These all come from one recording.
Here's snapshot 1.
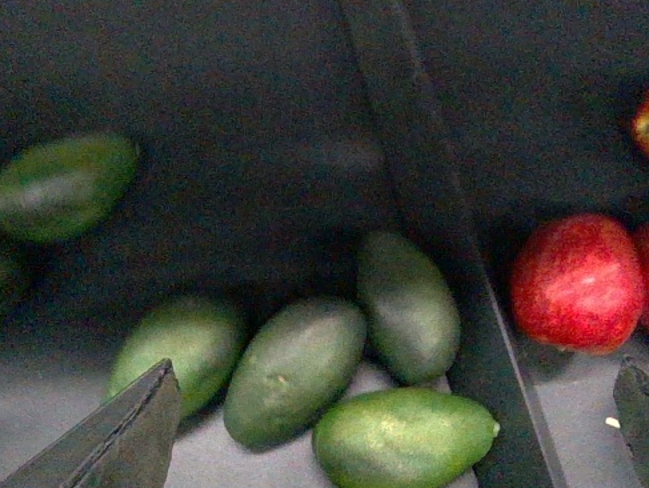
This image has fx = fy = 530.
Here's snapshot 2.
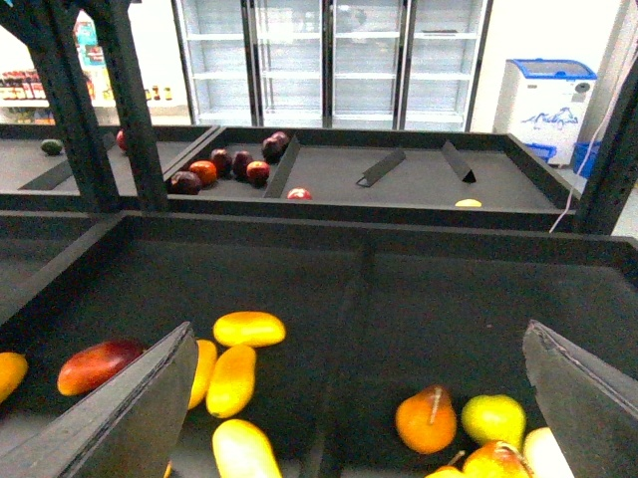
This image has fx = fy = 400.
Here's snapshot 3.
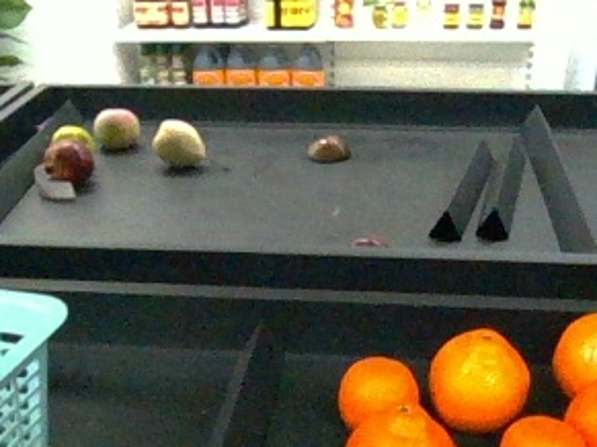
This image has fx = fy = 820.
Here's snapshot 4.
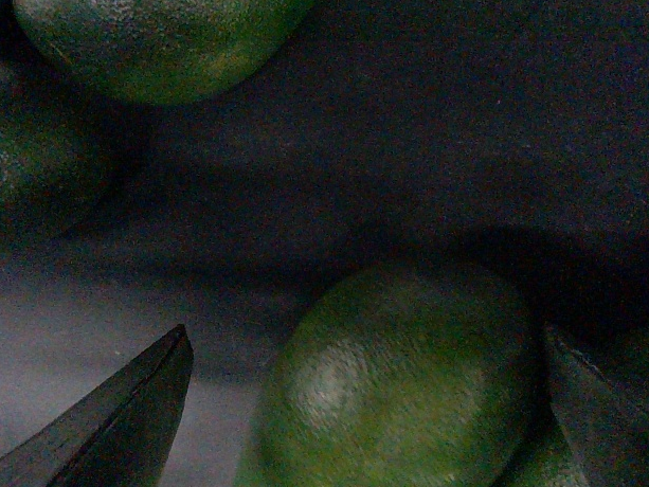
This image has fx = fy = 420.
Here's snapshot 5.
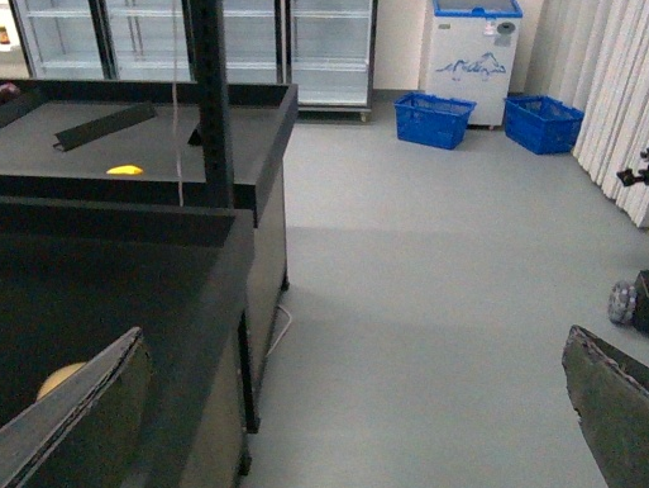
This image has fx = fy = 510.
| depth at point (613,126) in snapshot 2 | 31.3 inches |
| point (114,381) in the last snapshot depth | 3.3 inches |
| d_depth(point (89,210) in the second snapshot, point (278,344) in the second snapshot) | 11.4 inches |
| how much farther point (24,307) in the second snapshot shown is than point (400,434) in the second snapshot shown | 6.9 inches |
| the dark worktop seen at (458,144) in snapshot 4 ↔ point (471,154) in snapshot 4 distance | 0.2 inches |
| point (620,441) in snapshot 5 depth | 3.4 inches |
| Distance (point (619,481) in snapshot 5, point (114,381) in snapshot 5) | 3.4 inches |
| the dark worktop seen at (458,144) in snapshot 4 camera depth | 5.3 inches |
